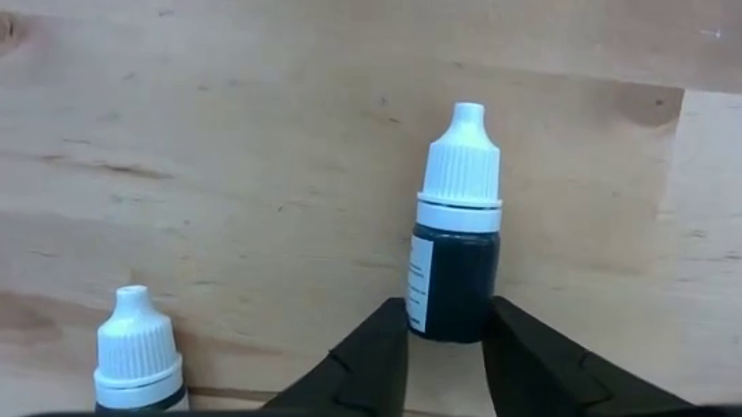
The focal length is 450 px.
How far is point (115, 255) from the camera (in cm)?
10.3
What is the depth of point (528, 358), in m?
0.075
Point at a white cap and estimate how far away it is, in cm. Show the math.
Location: (458, 198)
Edge pixels: (457, 231), (468, 102)
Size in the image = sqrt((468 - 457)**2 + (231 - 102)**2) = 129 px
Real size ~ 2.5 cm
Depth = focal length * real size / size in the image = 450 * 2.5 / 129 = 8.7 cm
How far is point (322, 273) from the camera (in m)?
0.103
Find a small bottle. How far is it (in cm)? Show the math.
Location: (456, 239)
Edge pixels: (444, 341), (471, 102)
Size in the image = sqrt((471 - 444)**2 + (341 - 102)**2) = 241 px
Real size ~ 4.7 cm
Depth = focal length * real size / size in the image = 450 * 4.7 / 241 = 8.8 cm
